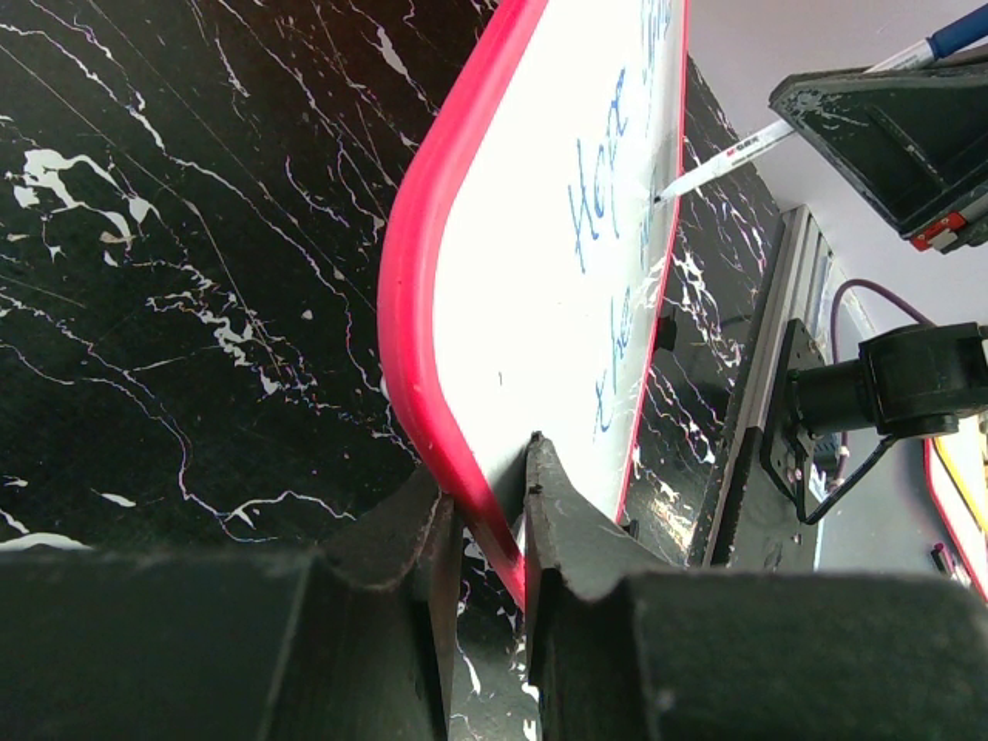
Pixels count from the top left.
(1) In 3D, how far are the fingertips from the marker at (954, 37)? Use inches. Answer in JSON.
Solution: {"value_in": 10.0}
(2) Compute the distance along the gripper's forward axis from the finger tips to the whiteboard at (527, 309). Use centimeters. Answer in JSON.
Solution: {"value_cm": 1.2}
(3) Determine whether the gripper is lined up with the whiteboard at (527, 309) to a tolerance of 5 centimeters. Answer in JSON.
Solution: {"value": true}
